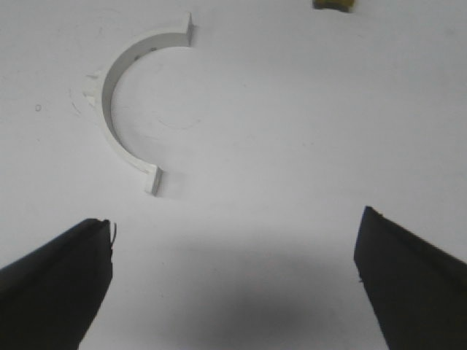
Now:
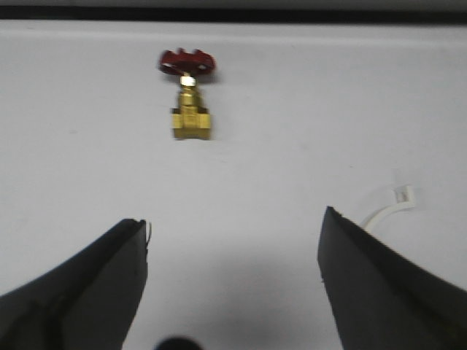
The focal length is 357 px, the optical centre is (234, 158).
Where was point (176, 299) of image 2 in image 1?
[304, 161]
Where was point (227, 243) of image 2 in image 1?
[360, 119]
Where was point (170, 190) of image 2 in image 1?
[306, 59]
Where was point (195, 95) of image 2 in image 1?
out of view
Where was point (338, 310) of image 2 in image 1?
on the gripper
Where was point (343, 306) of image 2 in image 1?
on the gripper
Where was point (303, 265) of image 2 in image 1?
[440, 152]
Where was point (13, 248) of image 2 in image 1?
[153, 89]
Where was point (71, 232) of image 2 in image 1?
[208, 84]
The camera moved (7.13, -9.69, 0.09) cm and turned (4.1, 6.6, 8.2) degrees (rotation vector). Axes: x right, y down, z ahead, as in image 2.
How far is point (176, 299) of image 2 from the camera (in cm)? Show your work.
Match in image 1: (304, 161)
Lens distortion: small
Without the rotation = (304, 161) rotated by (-4.1, -6.6, -8.2) degrees = (264, 179)
Shift in y = 179 - 299 = -120 px
Pixels from centre = 179 - 158 = 21 px
Depth = (focal length * move down - pixels from centre * move ahead) / shift = (357 * (-9.69) - 21 * 0.09) / (-120) = (-3459.33 - 1.89) / (-120) = -3461.22 / (-120) = 28.8 cm
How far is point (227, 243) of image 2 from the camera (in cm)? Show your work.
Match in image 1: (360, 119)
Lens distortion: small
Without the rotation = (360, 119) rotated by (-4.1, -6.6, -8.2) degrees = (310, 131)
Shift in y = 131 - 243 = -112 px
Pixels from centre = 131 - 158 = -27 px
Depth = (focal length * move down - pixels from centre * move ahead) / shift = (357 * (-9.69) - (-27) * 0.09) / (-112) = (-3459.33 - (-2.43)) / (-112) = -3456.9 / (-112) = 30.9 cm
